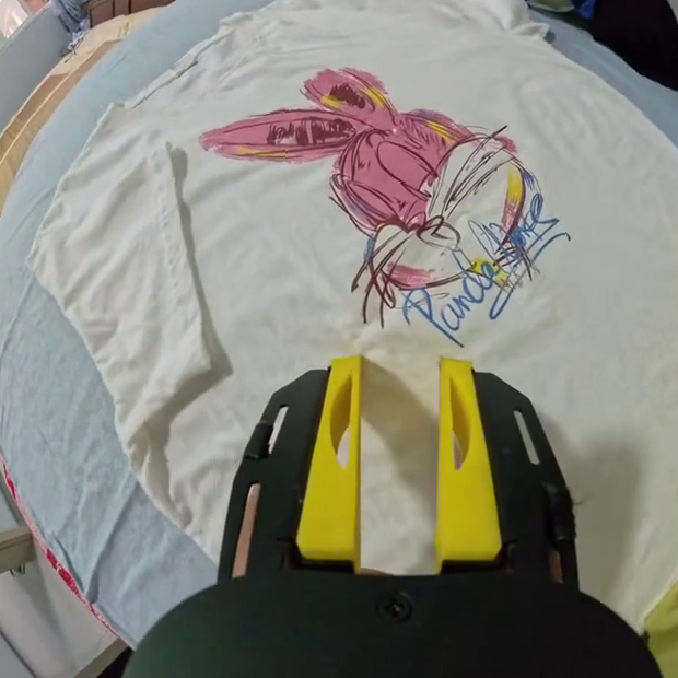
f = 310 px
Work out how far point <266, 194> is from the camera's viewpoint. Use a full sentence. Point <266, 194> appears at a camera distance of 0.209 m.
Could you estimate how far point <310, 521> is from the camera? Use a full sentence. The image puts point <310, 521> at a depth of 0.065 m.
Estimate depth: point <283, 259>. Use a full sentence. From the viewpoint of this photo, point <283, 259> is 0.197 m away.
